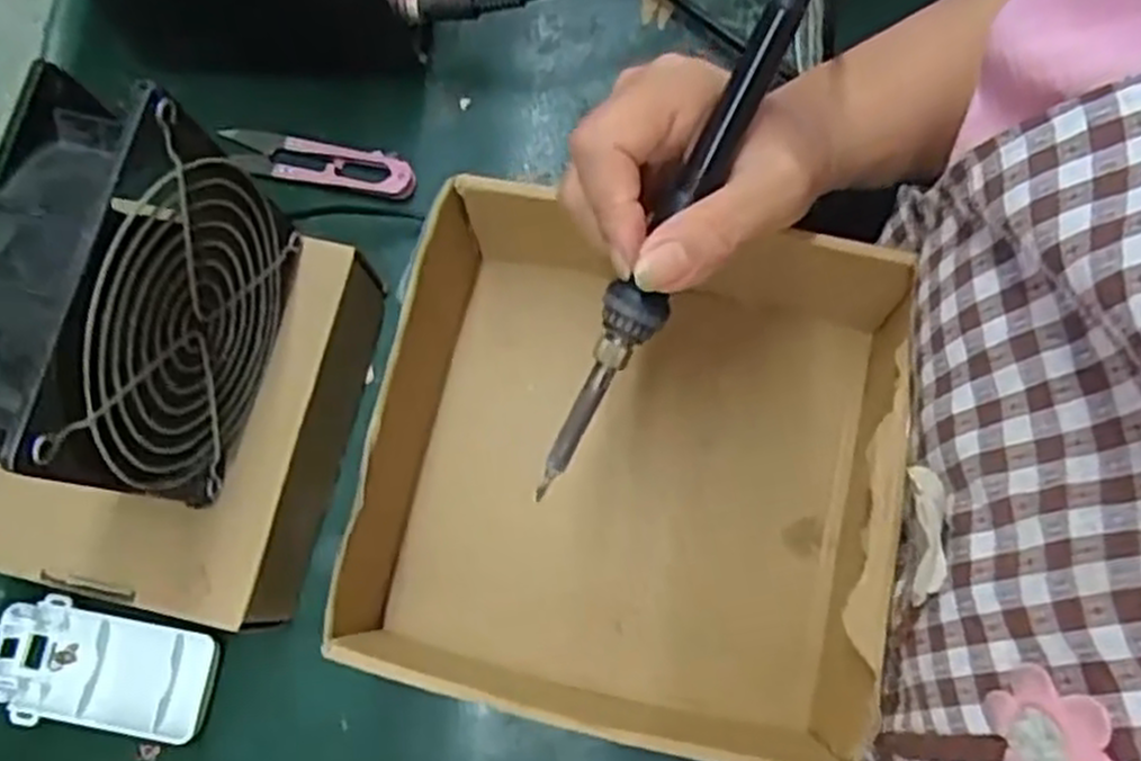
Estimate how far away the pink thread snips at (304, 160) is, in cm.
43.9
